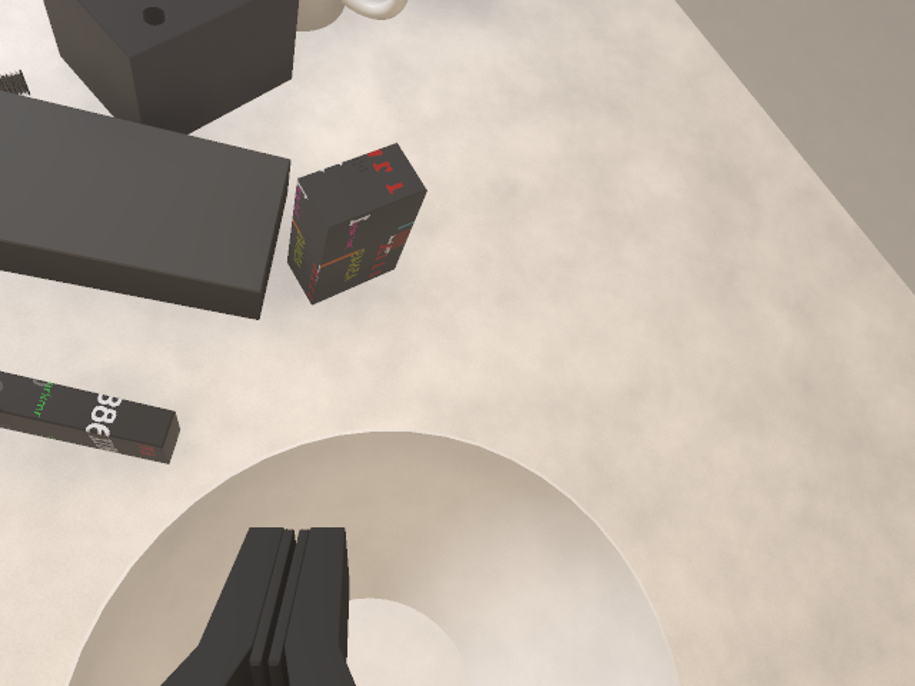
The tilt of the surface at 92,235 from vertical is 90°.
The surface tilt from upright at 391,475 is 33°.
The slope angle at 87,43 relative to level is 90°.
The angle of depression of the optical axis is 64°.
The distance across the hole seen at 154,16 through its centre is 11 mm.
